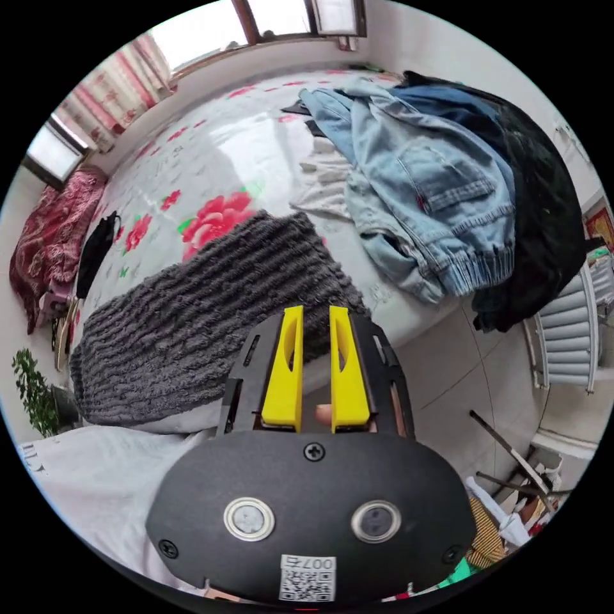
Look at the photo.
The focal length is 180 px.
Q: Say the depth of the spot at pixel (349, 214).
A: Somewhere near 291 mm.
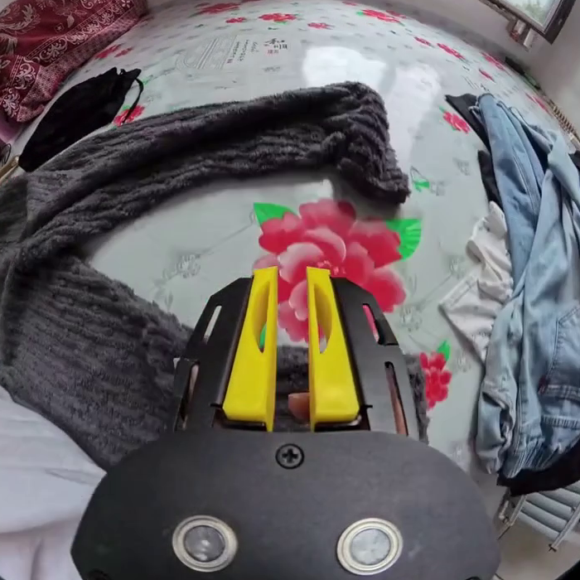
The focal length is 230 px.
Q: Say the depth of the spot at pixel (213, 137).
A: Somewhere near 323 mm.
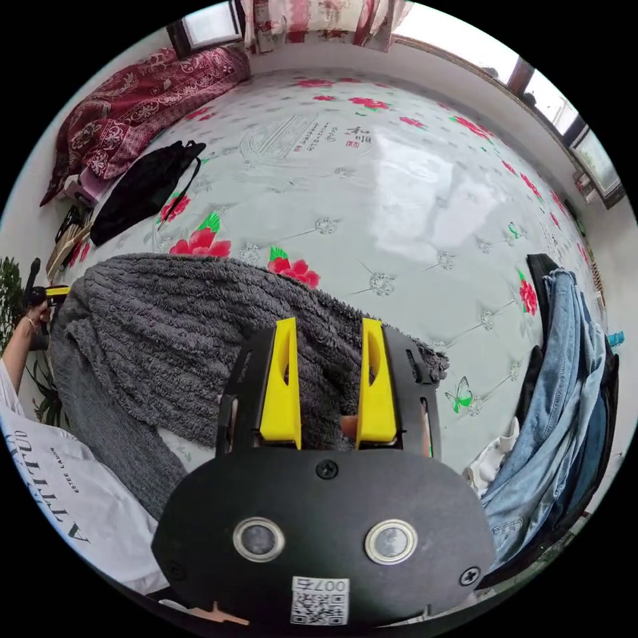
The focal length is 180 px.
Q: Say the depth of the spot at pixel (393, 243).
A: Somewhere near 250 mm.
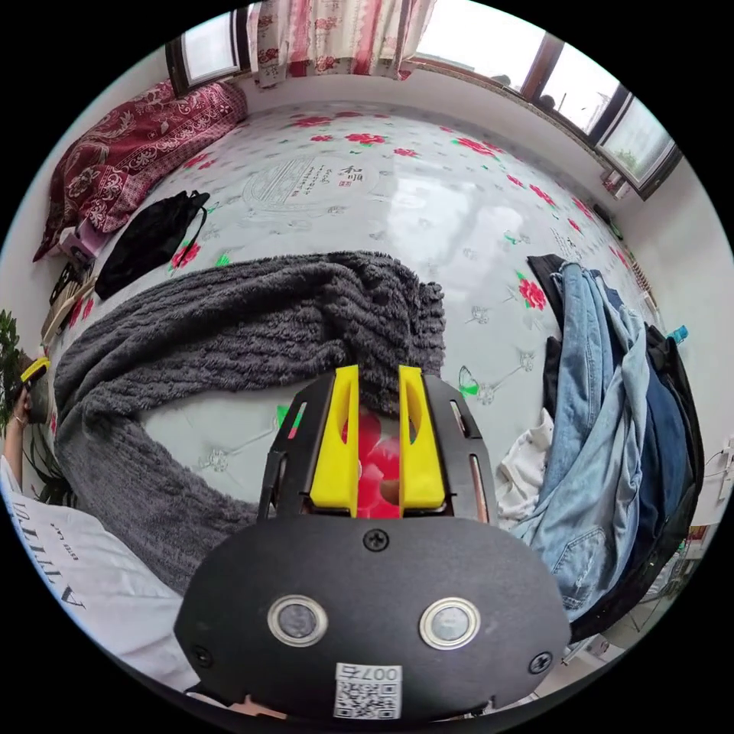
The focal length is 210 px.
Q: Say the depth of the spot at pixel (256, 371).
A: Somewhere near 285 mm.
